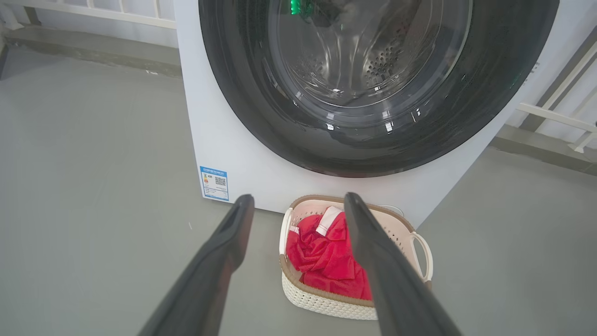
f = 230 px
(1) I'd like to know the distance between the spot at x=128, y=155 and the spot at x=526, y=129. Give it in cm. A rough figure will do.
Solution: 197 cm.
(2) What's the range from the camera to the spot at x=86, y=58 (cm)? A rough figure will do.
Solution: 118 cm.
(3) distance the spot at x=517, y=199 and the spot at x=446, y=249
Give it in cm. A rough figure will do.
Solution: 51 cm.
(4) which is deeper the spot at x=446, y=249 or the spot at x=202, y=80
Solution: The spot at x=446, y=249.
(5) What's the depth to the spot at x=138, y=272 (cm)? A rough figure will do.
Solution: 50 cm.
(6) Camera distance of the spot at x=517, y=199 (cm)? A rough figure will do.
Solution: 88 cm.
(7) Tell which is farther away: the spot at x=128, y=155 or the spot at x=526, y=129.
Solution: The spot at x=526, y=129.
